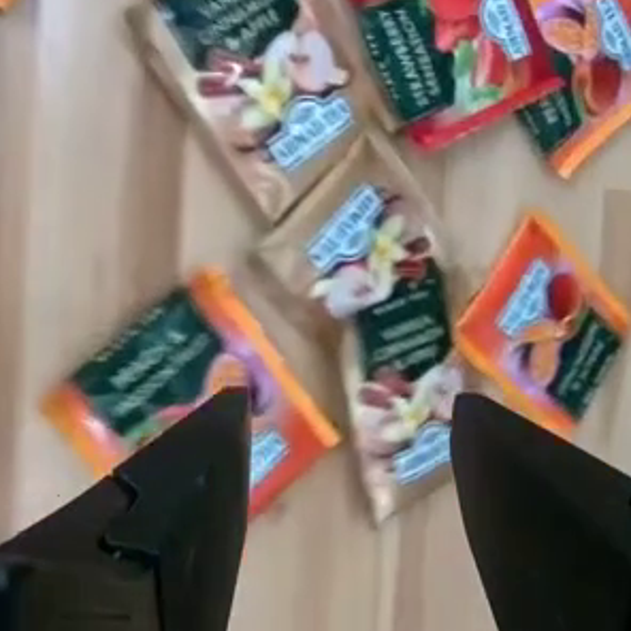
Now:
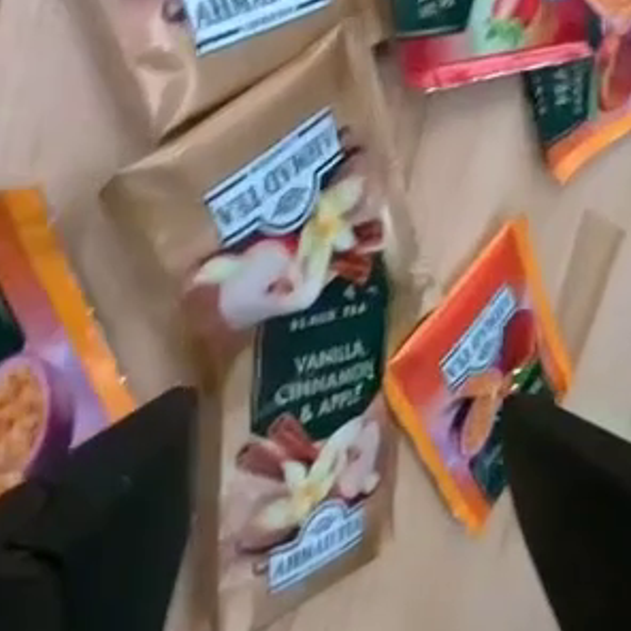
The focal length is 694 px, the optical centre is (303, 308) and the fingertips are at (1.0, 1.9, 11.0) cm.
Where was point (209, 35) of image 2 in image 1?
[289, 162]
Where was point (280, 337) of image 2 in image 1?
[369, 320]
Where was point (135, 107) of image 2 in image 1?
[256, 212]
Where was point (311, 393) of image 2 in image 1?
[399, 352]
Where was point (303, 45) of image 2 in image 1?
[344, 150]
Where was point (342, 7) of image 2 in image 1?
[363, 120]
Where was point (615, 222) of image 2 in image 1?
out of view
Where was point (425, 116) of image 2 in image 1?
[444, 160]
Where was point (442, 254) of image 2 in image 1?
[482, 248]
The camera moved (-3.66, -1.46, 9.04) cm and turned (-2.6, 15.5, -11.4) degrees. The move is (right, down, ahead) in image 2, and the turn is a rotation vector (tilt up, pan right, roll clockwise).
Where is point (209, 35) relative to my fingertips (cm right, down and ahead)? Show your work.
In image 1: (289, 162)
Lens distortion: small
Corrected for the turn = (289, 162) rotated by (2.6, -15.5, 11.4) degrees = (130, 103)
Disparity in x = 130 - 209 = -79 px
Pixels from centre = 130 - 303 = -173 px
Depth = (focal length * move right - pixels from centre * move ahead) / disparity = (694 * (-3.66) - (-173) * 9.04) / (-79) = (-2540.04 - (-1563.92)) / (-79) = -976.12 / (-79) = 12.4 cm
Right of the camera = (x - centre x) * depth / focal length = (209 - 303) * 12.4 / 694 = -1.7 cm
Down from the camera = (y - centre y) * depth / focal length = (35 - 308) * 12.4 / 694 = -4.9 cm
From the fingertips = (right, down, depth) - fingertips = (-1.7, -4.9, 12.4) - (1.0, 1.9, 11.0) = (-2.7, -6.8, 1.4) cm
If I closed now, would that point be between the fingertips? no
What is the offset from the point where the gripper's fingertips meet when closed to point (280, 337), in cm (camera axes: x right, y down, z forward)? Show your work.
In image 1: (369, 320)
Lens distortion: small
Corrected for the turn = (369, 320) rotated by (2.6, -15.5, 11.4) degrees = (180, 283)
Disparity in x = 180 - 280 = -100 px
Pixels from centre = 180 - 303 = -123 px
Depth = (focal length * move right - pixels from centre * move ahead) / disparity = (694 * (-3.66) - (-123) * 9.04) / (-100) = (-2540.04 - (-1111.92)) / (-100) = -1428.12 / (-100) = 14.3 cm
Right of the camera = (x - centre x) * depth / focal length = (280 - 303) * 14.3 / 694 = -0.5 cm
Down from the camera = (y - centre y) * depth / focal length = (337 - 308) * 14.3 / 694 = 0.6 cm
From the fingertips = (right, down, depth) - fingertips = (-0.5, 0.6, 14.3) - (1.0, 1.9, 11.0) = (-1.5, -1.3, 3.3) cm
If I closed now, would that point be between the fingertips? no
